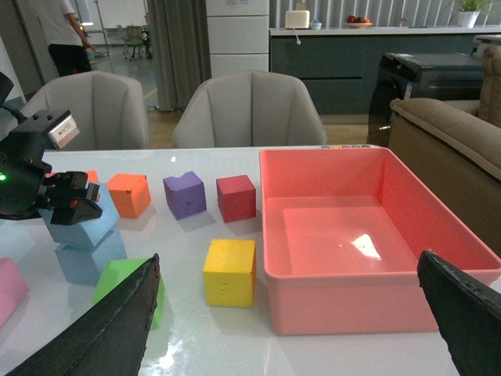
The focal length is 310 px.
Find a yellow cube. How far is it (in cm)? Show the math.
Pixel: (230, 262)
Opposite edges: (228, 305), (230, 239)
Span in pixels = √((230 − 228)² + (305 − 239)²) = 66 px
Actual span ≈ 8.4 cm
Distance from the camera = focal length × actual span ÷ span in pixels = 310 × 8.4 ÷ 66 = 39.5 cm
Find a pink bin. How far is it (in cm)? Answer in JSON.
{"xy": [350, 218], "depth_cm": 56.5}
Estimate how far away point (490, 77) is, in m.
1.394
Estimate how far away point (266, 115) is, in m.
1.038
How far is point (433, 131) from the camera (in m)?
1.357
